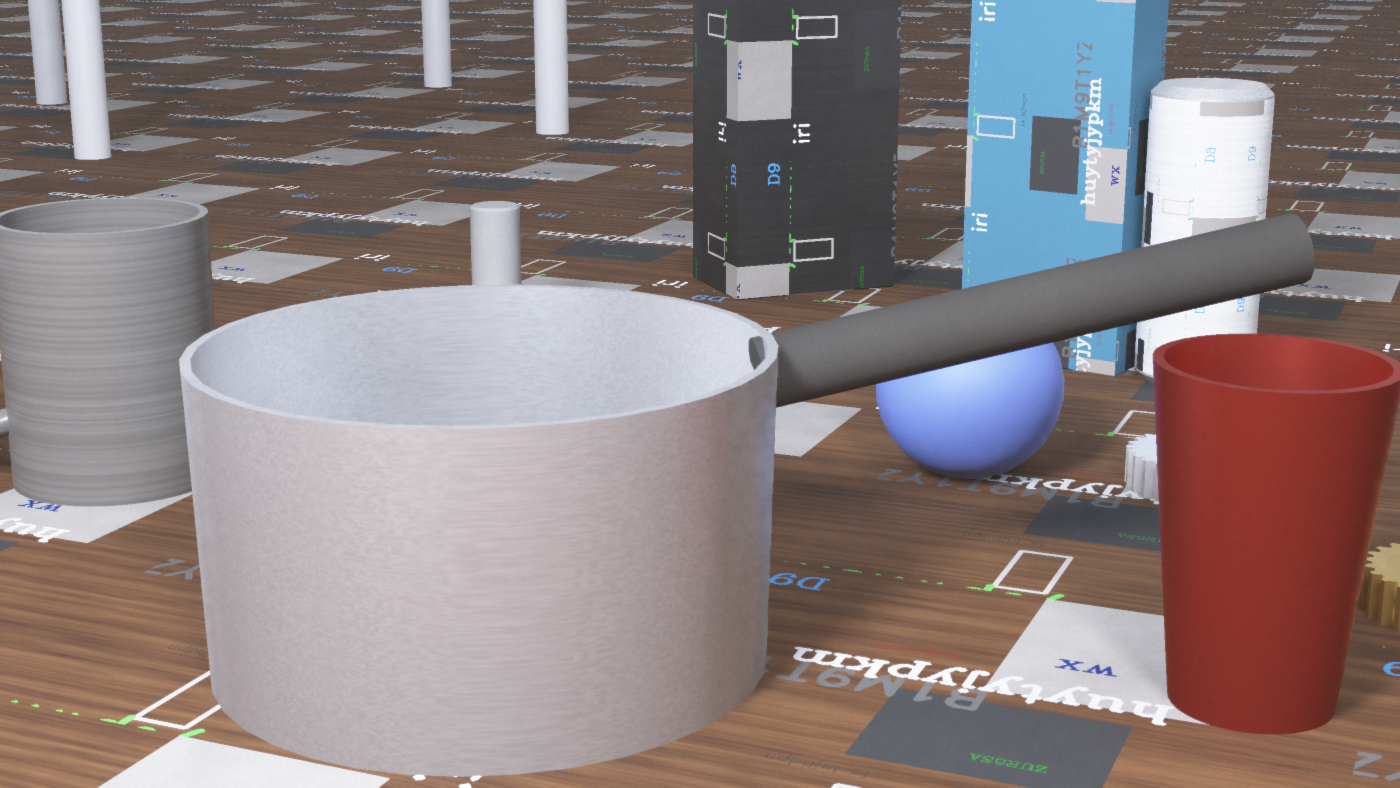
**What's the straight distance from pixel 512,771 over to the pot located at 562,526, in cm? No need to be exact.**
Best guess: 7 centimetres.

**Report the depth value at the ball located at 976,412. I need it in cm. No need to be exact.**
Roughly 73 centimetres from the viewpoint.

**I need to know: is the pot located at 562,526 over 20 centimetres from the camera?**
yes

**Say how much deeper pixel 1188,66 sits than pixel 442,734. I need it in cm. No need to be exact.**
My estimate is 172 centimetres.

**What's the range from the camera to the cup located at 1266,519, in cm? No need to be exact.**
Looks like 52 centimetres.

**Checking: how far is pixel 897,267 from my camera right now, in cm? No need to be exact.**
It's about 115 centimetres away.

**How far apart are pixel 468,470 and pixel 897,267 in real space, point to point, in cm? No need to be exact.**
My estimate is 69 centimetres.

